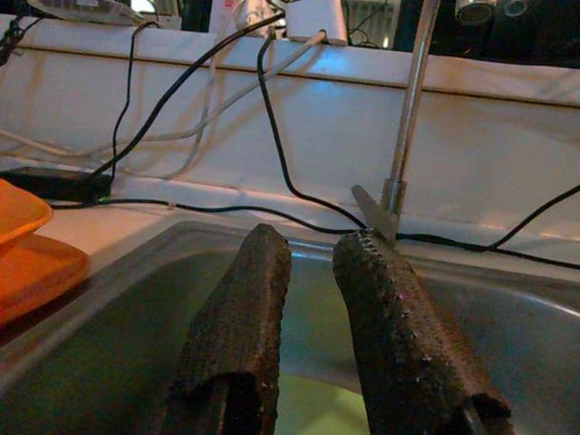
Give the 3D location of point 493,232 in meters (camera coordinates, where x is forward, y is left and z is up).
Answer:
(0.455, -0.261, -0.023)

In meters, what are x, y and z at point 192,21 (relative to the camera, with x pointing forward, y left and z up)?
(0.497, 0.133, 0.268)

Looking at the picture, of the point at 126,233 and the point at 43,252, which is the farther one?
the point at 126,233

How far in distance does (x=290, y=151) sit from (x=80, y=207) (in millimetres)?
280

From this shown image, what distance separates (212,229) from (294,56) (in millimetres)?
220

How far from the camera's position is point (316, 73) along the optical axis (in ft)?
1.40

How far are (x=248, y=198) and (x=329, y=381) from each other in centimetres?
24.9

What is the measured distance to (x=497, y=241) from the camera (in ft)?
1.49

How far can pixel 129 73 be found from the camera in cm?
46.1

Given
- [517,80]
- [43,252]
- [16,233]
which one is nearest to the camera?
[16,233]

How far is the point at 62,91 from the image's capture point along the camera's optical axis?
49.0 centimetres

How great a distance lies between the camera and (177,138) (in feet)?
1.52

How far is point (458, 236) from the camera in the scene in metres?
0.46

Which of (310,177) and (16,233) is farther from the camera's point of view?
(310,177)

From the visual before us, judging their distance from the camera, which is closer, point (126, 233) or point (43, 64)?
point (126, 233)

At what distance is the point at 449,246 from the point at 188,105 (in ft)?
1.24

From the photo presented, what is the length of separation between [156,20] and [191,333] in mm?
528

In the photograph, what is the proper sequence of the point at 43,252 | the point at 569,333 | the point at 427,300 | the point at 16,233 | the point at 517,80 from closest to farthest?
the point at 427,300 → the point at 16,233 → the point at 43,252 → the point at 569,333 → the point at 517,80

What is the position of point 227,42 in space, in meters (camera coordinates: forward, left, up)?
(0.420, 0.071, 0.202)

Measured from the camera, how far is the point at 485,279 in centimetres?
38.9

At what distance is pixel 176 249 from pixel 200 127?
6.44 inches

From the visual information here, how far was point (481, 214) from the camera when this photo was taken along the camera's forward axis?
45.6 centimetres

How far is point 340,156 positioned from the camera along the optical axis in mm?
451
